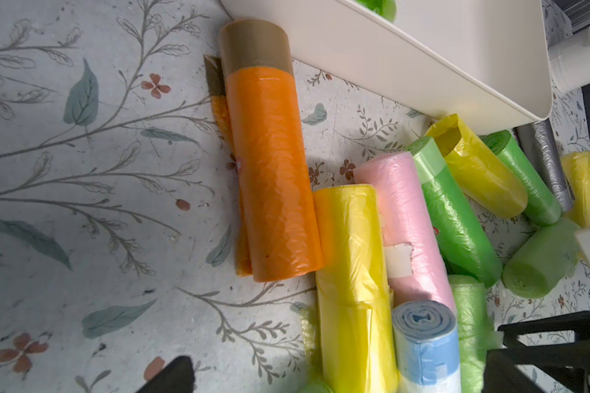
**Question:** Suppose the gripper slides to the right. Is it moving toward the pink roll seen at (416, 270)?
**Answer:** yes

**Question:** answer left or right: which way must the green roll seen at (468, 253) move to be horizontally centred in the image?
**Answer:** left

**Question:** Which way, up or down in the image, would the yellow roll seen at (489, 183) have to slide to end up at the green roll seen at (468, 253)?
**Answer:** down

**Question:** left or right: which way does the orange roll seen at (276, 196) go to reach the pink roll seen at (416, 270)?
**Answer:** right

